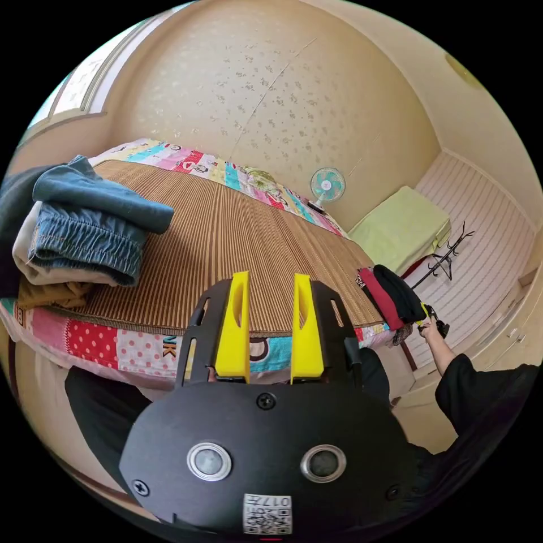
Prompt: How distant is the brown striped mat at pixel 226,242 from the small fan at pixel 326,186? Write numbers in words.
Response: One hundred forty-nine centimetres.

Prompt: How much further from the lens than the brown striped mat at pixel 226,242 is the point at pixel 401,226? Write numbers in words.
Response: One hundred thirty-one centimetres.

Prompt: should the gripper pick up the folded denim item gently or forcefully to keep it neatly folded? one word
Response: gently

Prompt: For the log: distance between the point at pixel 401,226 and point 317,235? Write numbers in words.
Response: One hundred seventy-five centimetres.

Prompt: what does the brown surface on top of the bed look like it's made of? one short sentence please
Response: it looks like it's made of thin bamboo strips.

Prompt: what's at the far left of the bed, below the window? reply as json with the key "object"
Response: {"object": "stack of folded clothes"}

